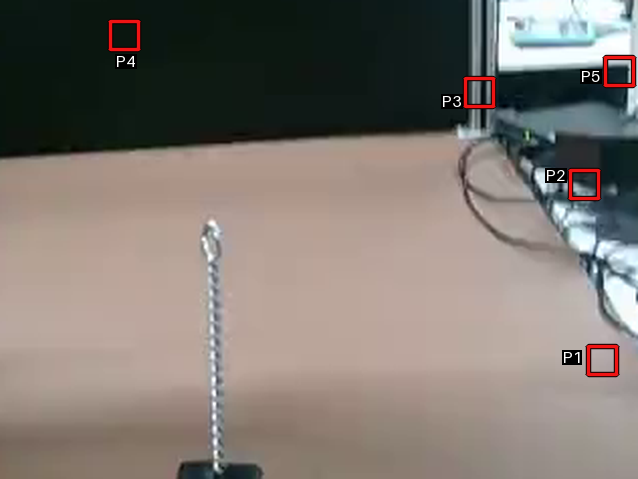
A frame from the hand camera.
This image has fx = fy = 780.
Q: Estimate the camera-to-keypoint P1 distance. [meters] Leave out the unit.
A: 0.73
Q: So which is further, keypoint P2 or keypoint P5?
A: keypoint P5
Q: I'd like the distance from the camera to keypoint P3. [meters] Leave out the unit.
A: 1.40
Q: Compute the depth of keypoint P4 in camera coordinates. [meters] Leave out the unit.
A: 1.36
